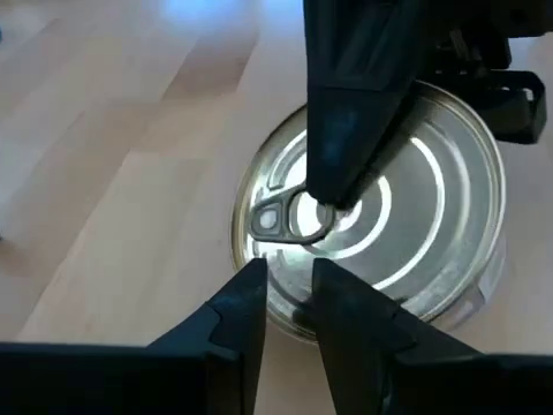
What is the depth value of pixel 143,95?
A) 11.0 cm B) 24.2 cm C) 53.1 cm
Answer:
B
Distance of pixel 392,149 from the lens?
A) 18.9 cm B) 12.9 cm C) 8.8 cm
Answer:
B
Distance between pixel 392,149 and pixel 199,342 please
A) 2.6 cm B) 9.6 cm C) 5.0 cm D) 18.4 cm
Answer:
B
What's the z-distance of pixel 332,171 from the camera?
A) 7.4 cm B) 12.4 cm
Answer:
B
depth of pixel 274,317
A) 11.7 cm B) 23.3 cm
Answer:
A
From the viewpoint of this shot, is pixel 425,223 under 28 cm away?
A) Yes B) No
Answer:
A
